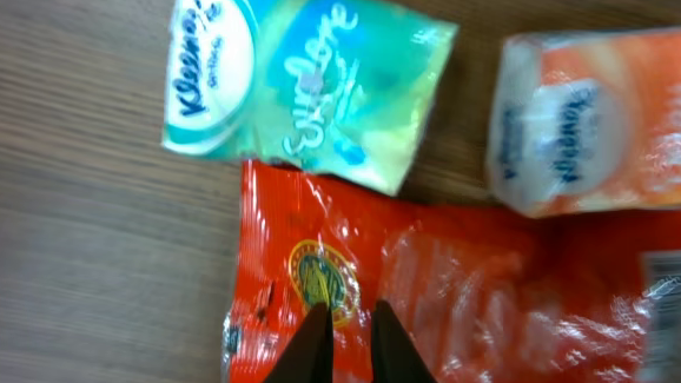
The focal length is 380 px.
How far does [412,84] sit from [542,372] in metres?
0.105

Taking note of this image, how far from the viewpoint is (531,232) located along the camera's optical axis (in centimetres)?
13.6

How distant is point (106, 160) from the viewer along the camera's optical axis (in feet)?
0.485

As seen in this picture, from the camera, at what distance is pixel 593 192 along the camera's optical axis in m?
0.113

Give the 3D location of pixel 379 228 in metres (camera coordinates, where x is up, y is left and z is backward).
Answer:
(-0.013, -0.014, -0.133)

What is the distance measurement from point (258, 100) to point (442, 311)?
0.090 m

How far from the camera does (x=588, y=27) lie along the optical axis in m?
0.128

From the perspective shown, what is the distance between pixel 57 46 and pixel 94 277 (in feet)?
0.297

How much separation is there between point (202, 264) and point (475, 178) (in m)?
0.114

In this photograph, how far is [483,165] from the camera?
0.465 feet

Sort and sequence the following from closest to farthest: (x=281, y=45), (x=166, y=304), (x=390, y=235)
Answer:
1. (x=281, y=45)
2. (x=390, y=235)
3. (x=166, y=304)

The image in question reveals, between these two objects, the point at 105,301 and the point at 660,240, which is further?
the point at 105,301

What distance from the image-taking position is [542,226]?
139 mm

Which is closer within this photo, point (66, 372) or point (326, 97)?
point (326, 97)

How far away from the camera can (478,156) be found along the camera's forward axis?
142 millimetres

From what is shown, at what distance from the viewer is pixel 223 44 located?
10.7 cm

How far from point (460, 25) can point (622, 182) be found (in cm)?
7.2

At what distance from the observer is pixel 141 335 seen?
0.555ft

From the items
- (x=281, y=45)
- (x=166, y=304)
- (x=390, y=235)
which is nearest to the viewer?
(x=281, y=45)

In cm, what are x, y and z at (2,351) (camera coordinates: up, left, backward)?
(-7.1, 14.9, -17.4)

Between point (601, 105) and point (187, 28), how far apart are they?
4.75 inches

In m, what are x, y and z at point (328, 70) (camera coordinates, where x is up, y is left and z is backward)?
(0.034, 0.003, -0.107)

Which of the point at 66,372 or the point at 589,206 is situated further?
the point at 66,372
